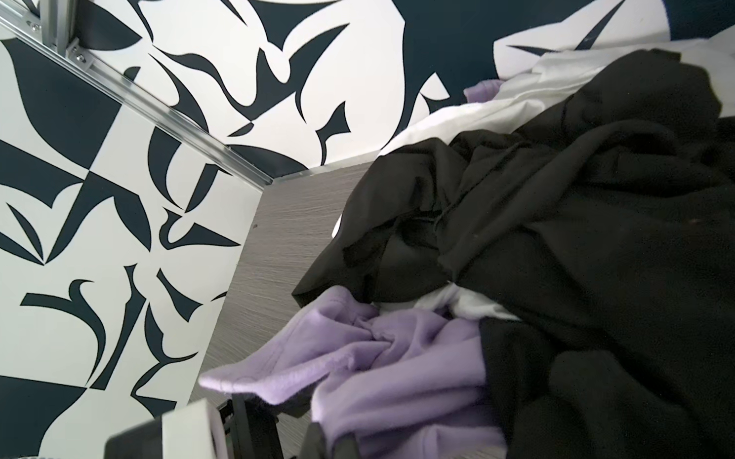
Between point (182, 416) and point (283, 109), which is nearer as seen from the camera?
point (182, 416)

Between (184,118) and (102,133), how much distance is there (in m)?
0.14

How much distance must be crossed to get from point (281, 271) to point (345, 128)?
24.0 centimetres

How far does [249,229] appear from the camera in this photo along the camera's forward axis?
2.241ft

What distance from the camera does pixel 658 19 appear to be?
0.29 metres

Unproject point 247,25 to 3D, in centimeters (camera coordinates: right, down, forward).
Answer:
(-14.5, -22.7, 39.6)

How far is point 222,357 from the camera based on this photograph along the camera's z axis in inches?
21.72

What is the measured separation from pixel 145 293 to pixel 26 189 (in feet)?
0.79

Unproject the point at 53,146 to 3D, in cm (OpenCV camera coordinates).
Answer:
(-51.7, -12.9, 49.7)

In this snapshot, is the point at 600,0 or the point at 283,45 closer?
the point at 600,0

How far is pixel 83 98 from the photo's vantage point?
20.86 inches

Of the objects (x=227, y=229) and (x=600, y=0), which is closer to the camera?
(x=600, y=0)

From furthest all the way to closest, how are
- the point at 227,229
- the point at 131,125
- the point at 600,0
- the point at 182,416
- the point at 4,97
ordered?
the point at 227,229 > the point at 131,125 > the point at 4,97 > the point at 600,0 > the point at 182,416

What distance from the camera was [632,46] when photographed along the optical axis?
1.002 feet

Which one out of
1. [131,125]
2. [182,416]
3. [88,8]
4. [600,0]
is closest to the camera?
[182,416]

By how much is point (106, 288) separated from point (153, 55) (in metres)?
0.38

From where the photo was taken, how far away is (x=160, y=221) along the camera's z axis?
1.998 feet

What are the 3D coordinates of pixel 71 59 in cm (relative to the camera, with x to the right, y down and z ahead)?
(-48.0, -25.8, 50.0)

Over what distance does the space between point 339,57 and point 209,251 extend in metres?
0.47

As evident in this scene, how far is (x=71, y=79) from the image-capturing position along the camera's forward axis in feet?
1.71

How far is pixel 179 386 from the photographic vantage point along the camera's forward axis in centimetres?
62.2

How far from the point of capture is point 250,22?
1.286 ft

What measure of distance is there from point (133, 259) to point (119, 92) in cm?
28.1
